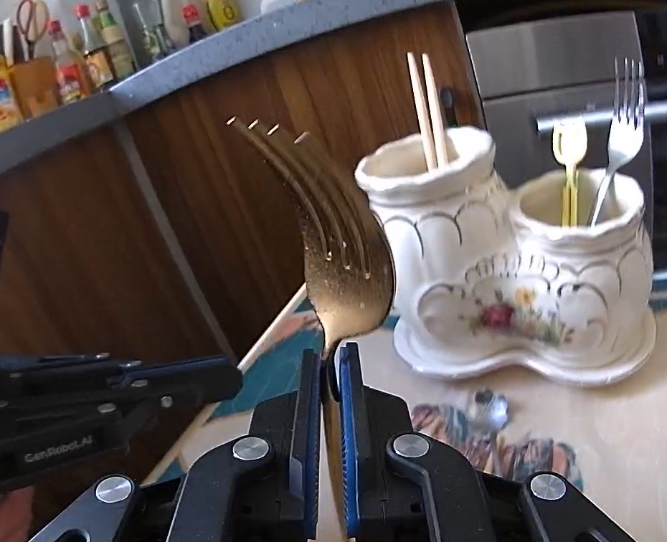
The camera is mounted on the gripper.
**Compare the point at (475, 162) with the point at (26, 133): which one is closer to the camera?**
Comparing the point at (475, 162) with the point at (26, 133), the nearer to the camera is the point at (475, 162).

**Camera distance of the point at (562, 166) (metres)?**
Measured from the camera, the point at (562, 166) is 0.44 metres away.

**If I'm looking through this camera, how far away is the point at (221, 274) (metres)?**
In this image, the depth of the point at (221, 274) is roughly 0.66 metres.

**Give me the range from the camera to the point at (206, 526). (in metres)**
Looking through the camera, the point at (206, 526) is about 0.06 metres away.

